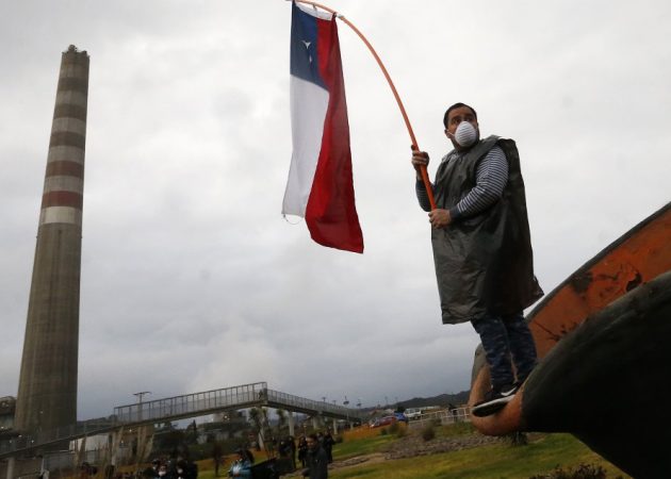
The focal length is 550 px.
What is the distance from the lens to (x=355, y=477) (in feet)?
48.6

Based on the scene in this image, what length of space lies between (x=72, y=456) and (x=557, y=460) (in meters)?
32.0

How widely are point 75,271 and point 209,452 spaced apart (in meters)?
19.4

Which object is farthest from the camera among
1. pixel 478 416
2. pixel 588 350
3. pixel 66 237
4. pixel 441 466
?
pixel 66 237

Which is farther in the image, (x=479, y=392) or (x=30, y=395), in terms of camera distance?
(x=30, y=395)

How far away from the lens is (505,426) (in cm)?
250

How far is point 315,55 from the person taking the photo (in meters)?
5.20

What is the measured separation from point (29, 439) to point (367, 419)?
37.0m

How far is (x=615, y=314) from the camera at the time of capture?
2.12 metres

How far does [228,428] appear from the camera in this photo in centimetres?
5753

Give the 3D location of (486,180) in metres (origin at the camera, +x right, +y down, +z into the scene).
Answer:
(0.81, -0.32, 2.95)

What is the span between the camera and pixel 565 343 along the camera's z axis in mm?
2232

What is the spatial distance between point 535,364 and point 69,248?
49425 mm

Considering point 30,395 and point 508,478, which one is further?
point 30,395

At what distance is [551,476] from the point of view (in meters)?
9.05

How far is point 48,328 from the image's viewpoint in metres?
44.9

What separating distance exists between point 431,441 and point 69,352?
34.4 meters

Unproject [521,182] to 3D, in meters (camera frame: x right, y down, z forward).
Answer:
(1.04, -0.32, 3.07)

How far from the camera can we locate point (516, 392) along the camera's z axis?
2.67 meters

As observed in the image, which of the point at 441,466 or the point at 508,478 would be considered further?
the point at 441,466

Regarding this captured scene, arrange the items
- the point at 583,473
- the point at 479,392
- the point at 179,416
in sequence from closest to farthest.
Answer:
the point at 479,392
the point at 583,473
the point at 179,416

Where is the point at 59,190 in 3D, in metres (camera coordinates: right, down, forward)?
(-23.67, -4.24, 46.84)

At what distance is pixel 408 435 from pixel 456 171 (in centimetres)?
2744
